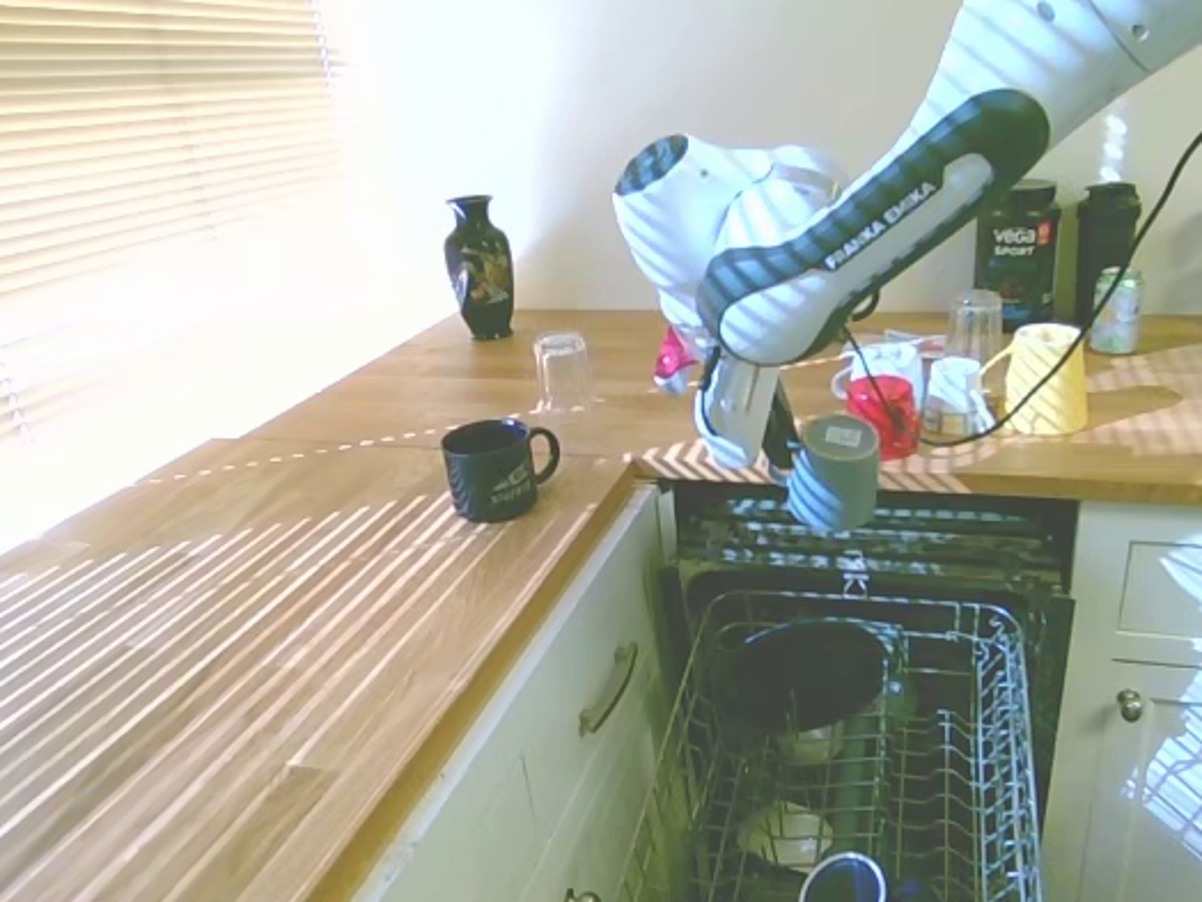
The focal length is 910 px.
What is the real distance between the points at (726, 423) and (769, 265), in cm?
19.3
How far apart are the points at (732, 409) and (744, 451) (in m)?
0.04
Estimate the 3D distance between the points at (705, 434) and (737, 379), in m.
0.05
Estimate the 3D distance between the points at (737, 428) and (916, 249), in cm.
24.7
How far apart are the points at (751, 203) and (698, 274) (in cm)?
8.2
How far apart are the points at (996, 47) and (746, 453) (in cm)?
37.7
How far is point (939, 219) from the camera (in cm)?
55.4
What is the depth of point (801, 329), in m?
0.62
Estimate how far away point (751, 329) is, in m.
0.62
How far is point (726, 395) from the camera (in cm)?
75.4
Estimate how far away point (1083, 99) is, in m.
0.52
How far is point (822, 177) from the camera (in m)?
0.67
